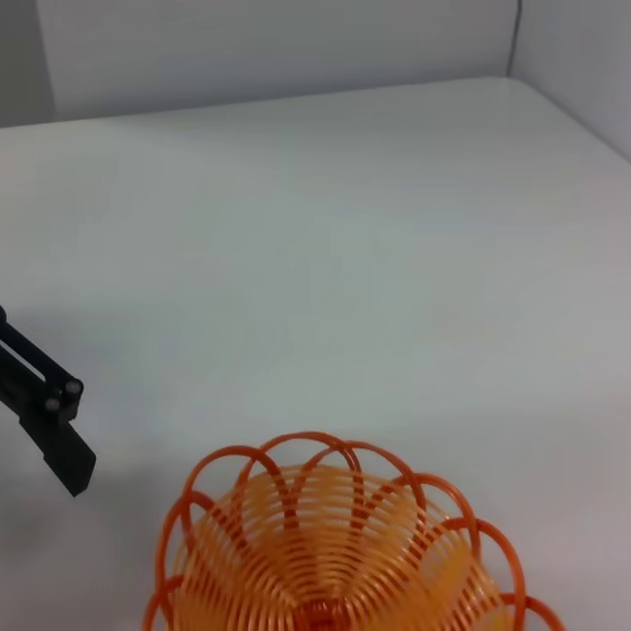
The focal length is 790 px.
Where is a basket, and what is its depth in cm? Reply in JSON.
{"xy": [347, 527], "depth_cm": 30.4}
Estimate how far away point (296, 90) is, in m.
0.706
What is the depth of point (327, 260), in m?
0.490
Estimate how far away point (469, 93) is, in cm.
69.2
